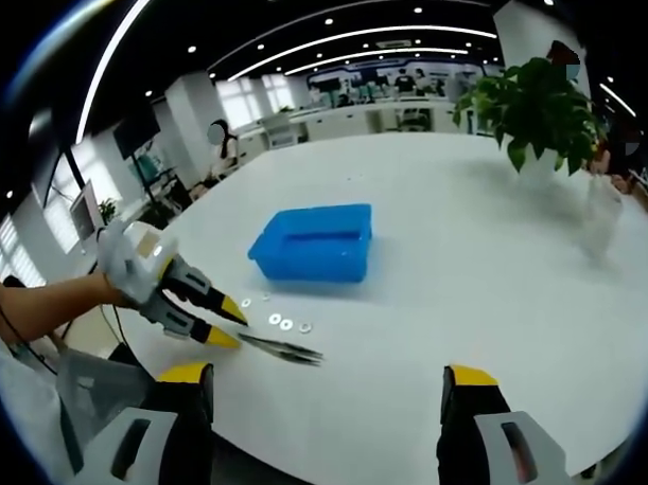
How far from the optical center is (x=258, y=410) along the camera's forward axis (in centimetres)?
17.9

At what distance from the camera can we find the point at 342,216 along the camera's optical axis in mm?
361

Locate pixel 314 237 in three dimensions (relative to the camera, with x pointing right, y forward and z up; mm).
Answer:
(-17, 391, 8)

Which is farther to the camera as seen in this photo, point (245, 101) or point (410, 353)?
point (245, 101)

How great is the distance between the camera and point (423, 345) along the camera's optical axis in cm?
19.9

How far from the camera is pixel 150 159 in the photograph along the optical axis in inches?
52.10

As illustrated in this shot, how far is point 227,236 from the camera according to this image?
0.494m

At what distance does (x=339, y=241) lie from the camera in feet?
1.206

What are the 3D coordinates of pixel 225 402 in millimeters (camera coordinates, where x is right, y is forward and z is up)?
(-114, 189, -180)

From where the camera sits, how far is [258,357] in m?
0.234

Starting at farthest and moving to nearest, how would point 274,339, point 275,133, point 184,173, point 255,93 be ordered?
1. point 255,93
2. point 184,173
3. point 275,133
4. point 274,339

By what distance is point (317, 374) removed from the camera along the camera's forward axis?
0.204 metres

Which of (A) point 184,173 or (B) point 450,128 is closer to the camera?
(B) point 450,128

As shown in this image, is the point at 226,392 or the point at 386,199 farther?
the point at 386,199

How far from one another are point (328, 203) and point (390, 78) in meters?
5.327

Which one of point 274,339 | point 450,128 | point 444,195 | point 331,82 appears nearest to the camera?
point 274,339

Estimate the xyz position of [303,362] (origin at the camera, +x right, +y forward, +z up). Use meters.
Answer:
(-0.022, 0.218, -0.130)

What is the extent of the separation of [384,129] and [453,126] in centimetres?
131.9

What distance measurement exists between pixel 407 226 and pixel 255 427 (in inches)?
14.33

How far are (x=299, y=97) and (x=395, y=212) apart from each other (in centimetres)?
646.6

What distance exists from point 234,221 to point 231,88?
575.4 cm

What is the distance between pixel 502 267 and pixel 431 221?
14.9cm

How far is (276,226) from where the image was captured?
0.382 metres
